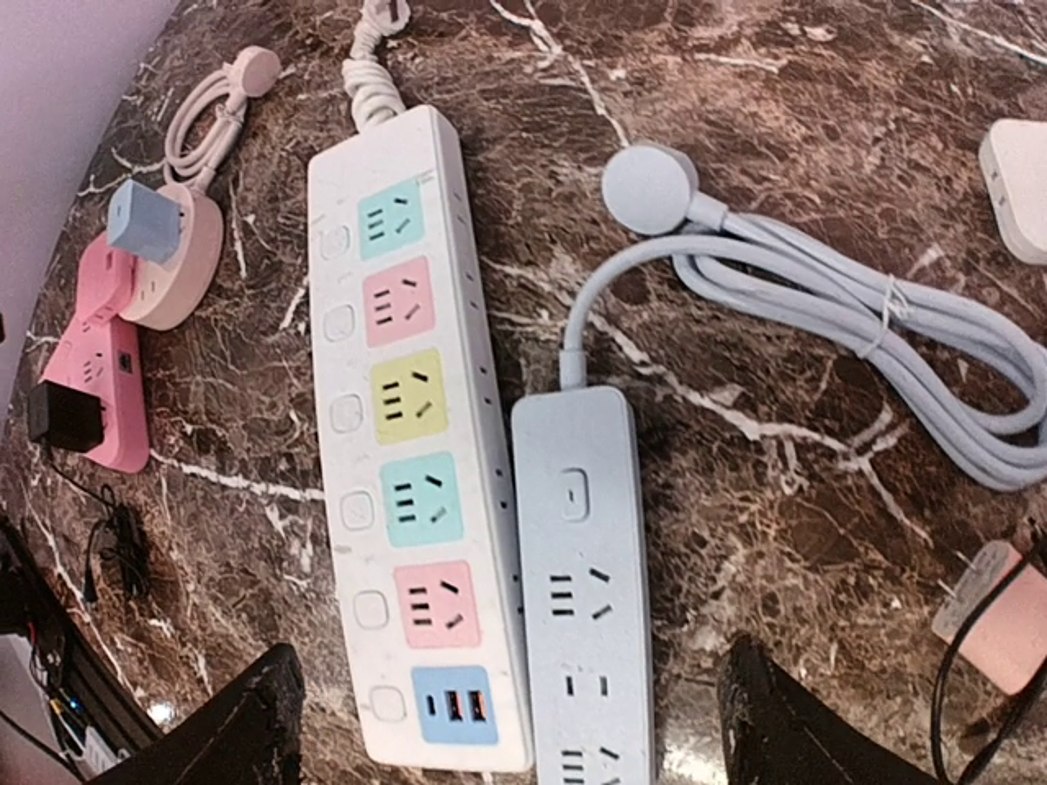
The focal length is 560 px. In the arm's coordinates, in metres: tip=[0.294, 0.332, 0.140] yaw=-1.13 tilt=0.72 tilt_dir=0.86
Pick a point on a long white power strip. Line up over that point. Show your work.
Long white power strip: pixel (401, 442)
Where the gripper would land: (608, 595)
Offset right in the picture ≈ -0.081 m
Offset up in the picture ≈ 0.057 m
Picture right, in the arm's axes = (cos(yaw), sin(yaw)) = (cos(-1.13), sin(-1.13)) = (0.427, -0.904)
Picture up, in the arm's axes = (-sin(yaw), cos(yaw)) = (0.904, 0.427)
Move = offset right * picture right + offset up * picture up = -0.081 * (0.427, -0.904) + 0.057 * (0.904, 0.427) = (0.017, 0.098) m
Target = tip + move = (0.294, 0.332) + (0.017, 0.098) = (0.311, 0.430) m
Distance to move = sqrt(0.017^2 + 0.098^2) = 0.099 m
Lined up before the move (within 0.02 m)? 0.099 >= 0.02, so no
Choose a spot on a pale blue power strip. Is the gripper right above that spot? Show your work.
Pale blue power strip: pixel (581, 556)
Where the gripper would land: (608, 595)
Offset right in the picture ≈ -0.009 m
Offset up in the picture ≈ 0.013 m
Picture right, in the arm's axes = (cos(yaw), sin(yaw)) = (cos(-1.13), sin(-1.13)) = (0.427, -0.904)
Picture up, in the arm's axes = (-sin(yaw), cos(yaw)) = (0.904, 0.427)
Move = offset right * picture right + offset up * picture up = -0.009 * (0.427, -0.904) + 0.013 * (0.904, 0.427) = (0.008, 0.014) m
Target = tip + move = (0.294, 0.332) + (0.008, 0.014) = (0.302, 0.346) m
Distance to move = sqrt(0.008^2 + 0.014^2) = 0.016 m
Lined up (within 0.02 m)? 0.016 < 0.02, so yes
